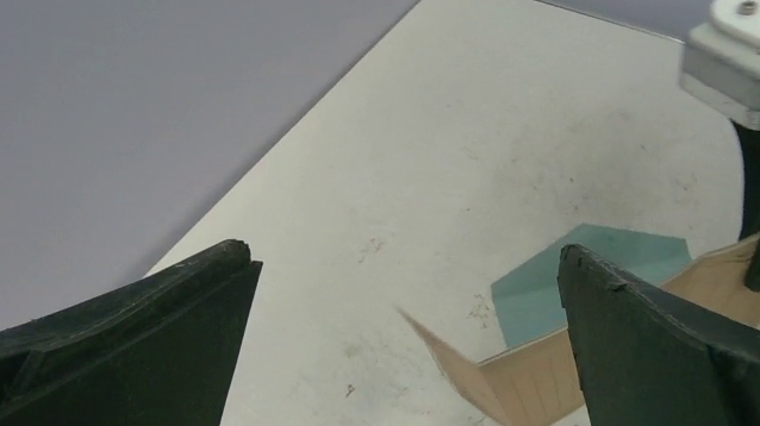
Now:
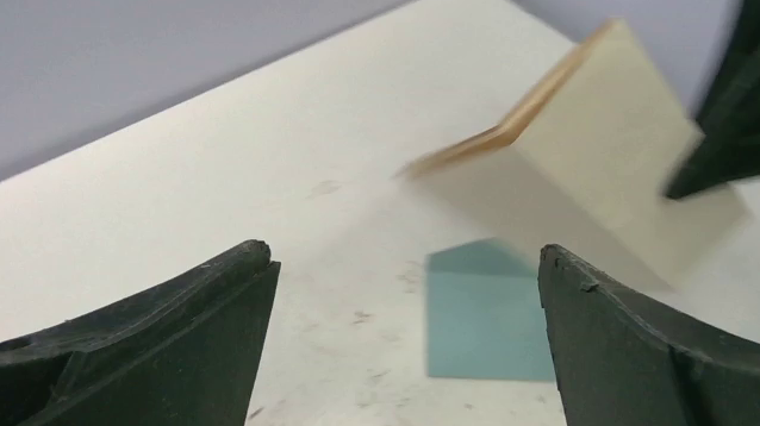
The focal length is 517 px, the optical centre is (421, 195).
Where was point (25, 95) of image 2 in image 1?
[81, 254]
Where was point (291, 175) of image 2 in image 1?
[338, 243]
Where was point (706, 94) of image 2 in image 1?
moved
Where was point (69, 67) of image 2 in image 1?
[109, 214]
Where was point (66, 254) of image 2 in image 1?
hidden
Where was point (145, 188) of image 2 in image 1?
hidden
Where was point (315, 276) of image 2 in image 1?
[390, 339]
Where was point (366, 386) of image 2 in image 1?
out of view
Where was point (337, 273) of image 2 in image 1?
[410, 329]
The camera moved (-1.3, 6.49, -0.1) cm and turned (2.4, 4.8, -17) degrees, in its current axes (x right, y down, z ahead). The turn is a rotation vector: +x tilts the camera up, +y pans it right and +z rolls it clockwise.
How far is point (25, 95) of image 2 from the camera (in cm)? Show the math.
Same point in image 1: (81, 254)
Lens distortion: small
With the camera's turn undone = (81, 254) rotated by (-2.4, -4.8, 17) degrees = (9, 165)
Parallax in y = 165 − 95 = 70 px
Pixels from centre = 165 − 195 = -30 px
Depth = (focal length × move down − pixels from centre × move ahead) ÷ parallax = (517 × 6.49 − (-30) × (-0.1)) ÷ 70 = (3355.33 − 3) ÷ 70 = 3352.33 ÷ 70 = 47.9 cm
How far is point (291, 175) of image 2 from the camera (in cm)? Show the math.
Same point in image 1: (338, 243)
Lens distortion: small
With the camera's turn undone = (338, 243) rotated by (-2.4, -4.8, 17) degrees = (279, 232)
Parallax in y = 232 − 175 = 57 px
Pixels from centre = 232 − 195 = 37 px
Depth = (focal length × move down − pixels from centre × move ahead) ÷ parallax = (517 × 6.49 − 37 × (-0.1)) ÷ 57 = (3355.33 − (-3.7)) ÷ 57 = 3359.03 ÷ 57 = 58.9 cm
